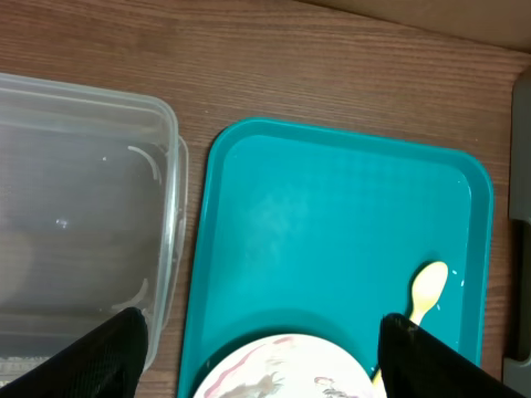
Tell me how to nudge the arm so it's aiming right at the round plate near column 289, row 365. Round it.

Right by 2 centimetres and down by 21 centimetres.

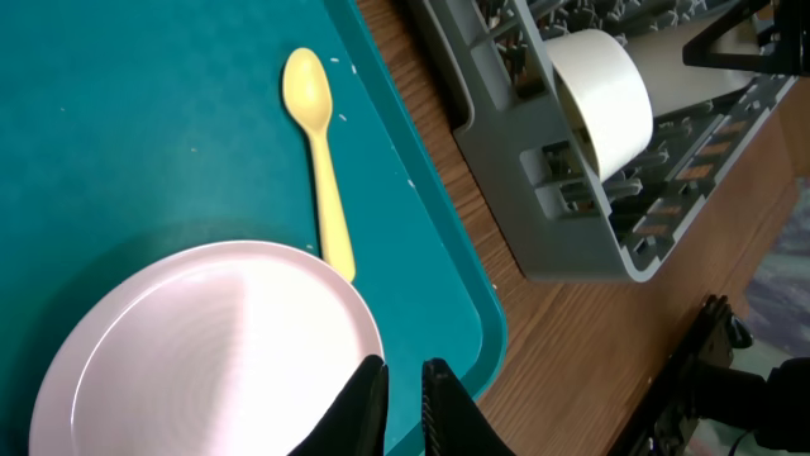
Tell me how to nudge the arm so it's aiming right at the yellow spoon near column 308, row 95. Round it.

Left by 6 centimetres and up by 3 centimetres.

